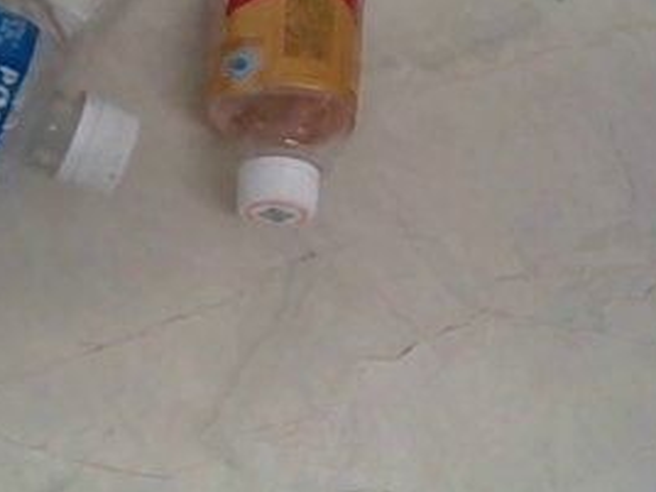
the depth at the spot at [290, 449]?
36.1 cm.

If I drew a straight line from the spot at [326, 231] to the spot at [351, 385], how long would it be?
6.3 cm.

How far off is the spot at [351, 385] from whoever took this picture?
38.1 cm.

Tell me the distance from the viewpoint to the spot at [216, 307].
36.6 cm.

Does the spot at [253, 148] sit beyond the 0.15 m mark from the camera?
Yes.

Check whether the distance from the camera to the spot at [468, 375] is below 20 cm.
No.

